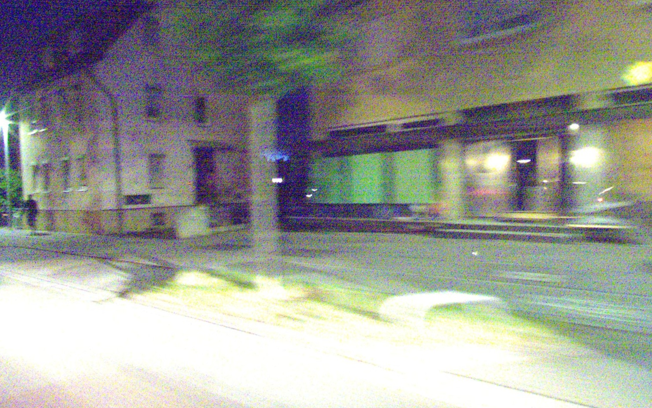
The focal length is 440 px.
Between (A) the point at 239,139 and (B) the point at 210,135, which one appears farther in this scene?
(A) the point at 239,139

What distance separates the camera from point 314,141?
49.1ft

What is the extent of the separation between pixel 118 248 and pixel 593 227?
12.8 metres

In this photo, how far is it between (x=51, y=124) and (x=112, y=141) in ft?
16.5

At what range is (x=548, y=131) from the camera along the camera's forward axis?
11214 millimetres

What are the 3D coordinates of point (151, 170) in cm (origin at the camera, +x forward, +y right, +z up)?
(1932, -783, 147)

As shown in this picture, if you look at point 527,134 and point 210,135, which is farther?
point 210,135

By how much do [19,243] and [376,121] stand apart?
48.8 ft

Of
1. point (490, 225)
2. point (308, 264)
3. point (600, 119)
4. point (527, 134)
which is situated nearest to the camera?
point (308, 264)

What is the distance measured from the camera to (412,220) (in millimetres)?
12551

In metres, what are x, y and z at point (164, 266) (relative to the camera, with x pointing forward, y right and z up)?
(9.51, -3.55, -1.33)

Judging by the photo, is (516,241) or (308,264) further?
(516,241)

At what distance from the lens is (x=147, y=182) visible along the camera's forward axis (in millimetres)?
19137

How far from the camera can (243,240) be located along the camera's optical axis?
13.7m

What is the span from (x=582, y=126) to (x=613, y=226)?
245 centimetres

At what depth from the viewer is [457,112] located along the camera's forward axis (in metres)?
12.1

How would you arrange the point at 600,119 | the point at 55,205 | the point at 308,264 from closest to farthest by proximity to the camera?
the point at 308,264 < the point at 600,119 < the point at 55,205

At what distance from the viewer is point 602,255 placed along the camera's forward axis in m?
8.14

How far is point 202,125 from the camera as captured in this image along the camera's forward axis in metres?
21.6

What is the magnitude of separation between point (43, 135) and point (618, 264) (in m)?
23.5

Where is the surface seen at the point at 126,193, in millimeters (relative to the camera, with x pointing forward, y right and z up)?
(18376, -8507, 445)

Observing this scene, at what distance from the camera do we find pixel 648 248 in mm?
8640

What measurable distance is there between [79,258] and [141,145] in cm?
818
